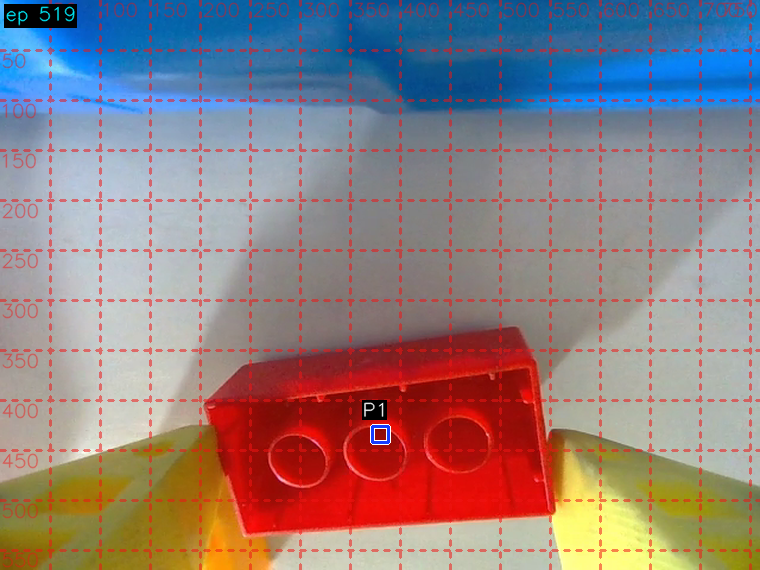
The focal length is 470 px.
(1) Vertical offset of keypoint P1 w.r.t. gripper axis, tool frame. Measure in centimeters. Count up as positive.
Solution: 0.5
